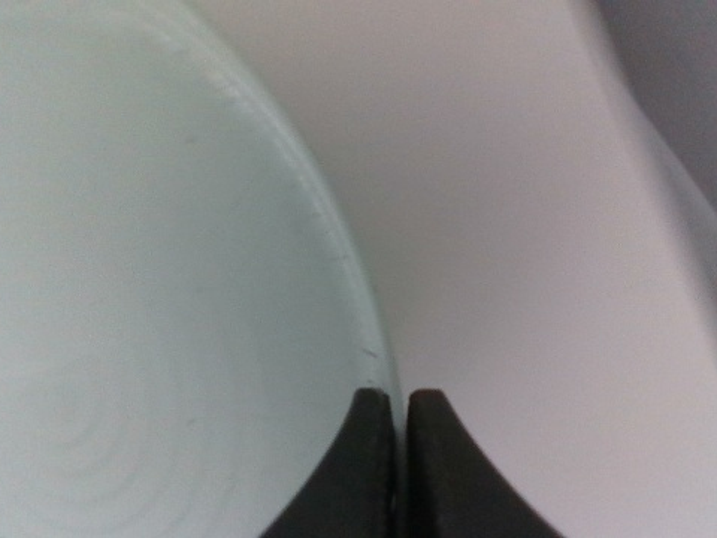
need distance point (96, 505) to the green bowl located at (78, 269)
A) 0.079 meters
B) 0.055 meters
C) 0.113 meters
B
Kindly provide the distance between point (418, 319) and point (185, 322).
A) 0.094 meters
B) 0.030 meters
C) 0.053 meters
C
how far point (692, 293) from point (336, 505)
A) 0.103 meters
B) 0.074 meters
A
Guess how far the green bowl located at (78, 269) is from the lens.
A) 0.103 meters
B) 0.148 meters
B
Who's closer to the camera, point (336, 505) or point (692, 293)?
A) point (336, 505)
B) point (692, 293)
A
